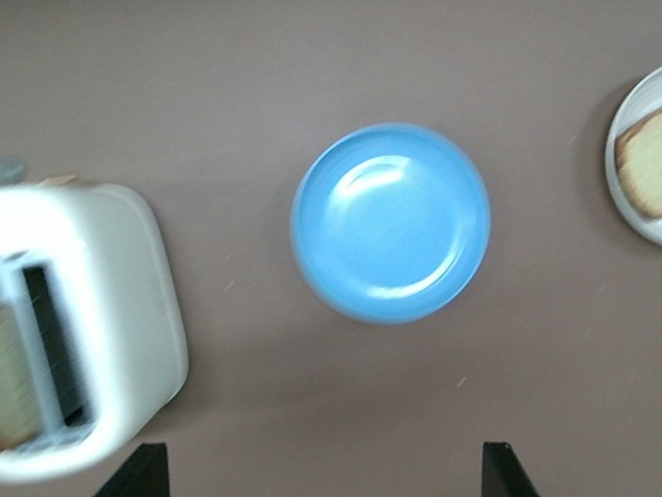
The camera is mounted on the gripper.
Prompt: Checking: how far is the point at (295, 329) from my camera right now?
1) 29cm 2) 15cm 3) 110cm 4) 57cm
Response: 4

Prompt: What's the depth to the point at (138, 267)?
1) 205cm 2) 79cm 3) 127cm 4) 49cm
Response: 4

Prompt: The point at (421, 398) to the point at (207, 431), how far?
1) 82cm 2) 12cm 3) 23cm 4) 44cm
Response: 3

